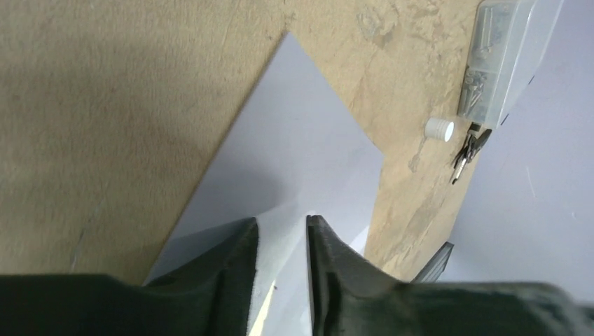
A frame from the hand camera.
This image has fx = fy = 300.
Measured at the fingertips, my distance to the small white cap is 207 mm.
